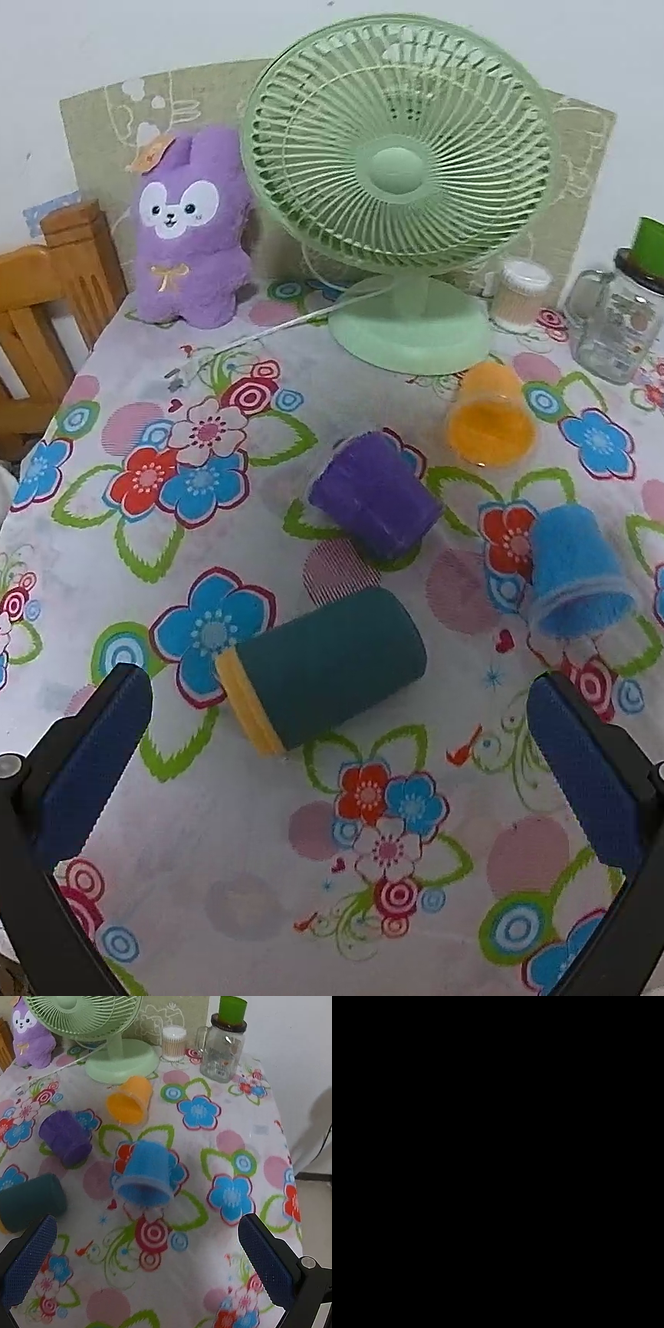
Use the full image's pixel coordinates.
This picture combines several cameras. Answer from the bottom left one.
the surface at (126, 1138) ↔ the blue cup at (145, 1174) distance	131 millimetres
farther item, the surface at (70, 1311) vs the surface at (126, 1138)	The surface at (126, 1138)
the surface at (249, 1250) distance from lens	101 millimetres
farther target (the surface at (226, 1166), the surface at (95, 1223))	The surface at (226, 1166)
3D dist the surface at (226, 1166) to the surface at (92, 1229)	231 millimetres
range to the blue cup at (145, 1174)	261 millimetres
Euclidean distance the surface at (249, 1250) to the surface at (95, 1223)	247 millimetres
